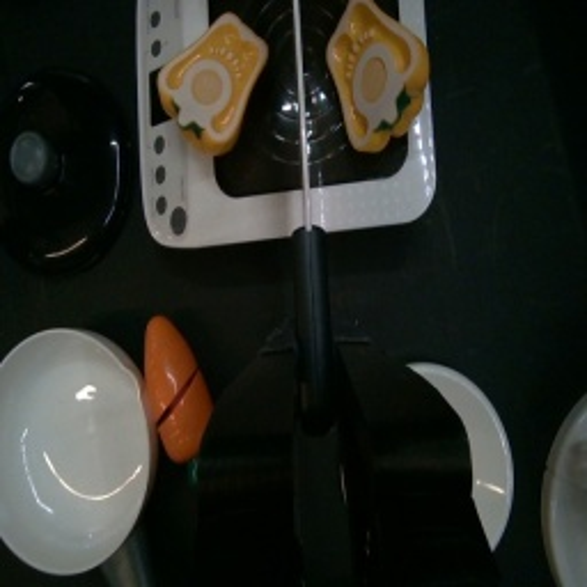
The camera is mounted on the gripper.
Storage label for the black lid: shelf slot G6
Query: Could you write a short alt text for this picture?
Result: Toy vegetables and kitchenware on a dark surface, with a black gripper holding a knife-like tool over them.
Query: Depth reading at the orange carrot near (x=177, y=381)?
Result: 21.4 cm
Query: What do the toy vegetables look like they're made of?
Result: Shiny plastic
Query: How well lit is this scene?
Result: Rather dim
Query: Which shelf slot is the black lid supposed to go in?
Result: Slot G6
Query: Give the depth of the white round bowl near (x=65, y=448) relative to the camera.
Result: 23.2 cm
